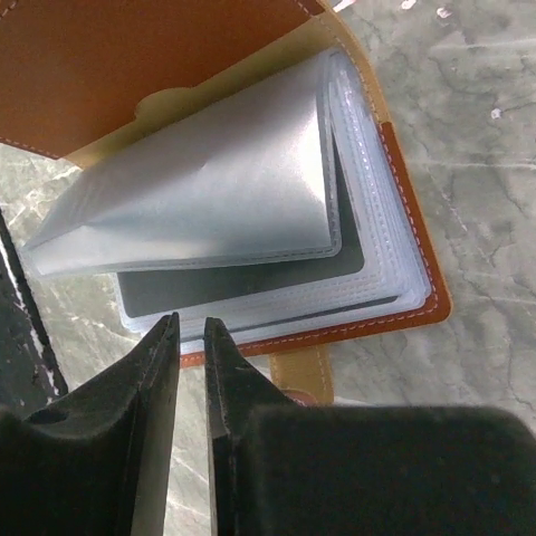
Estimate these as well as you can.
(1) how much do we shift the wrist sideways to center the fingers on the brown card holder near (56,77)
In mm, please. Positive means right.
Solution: -32
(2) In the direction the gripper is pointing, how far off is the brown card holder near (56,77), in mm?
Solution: 31
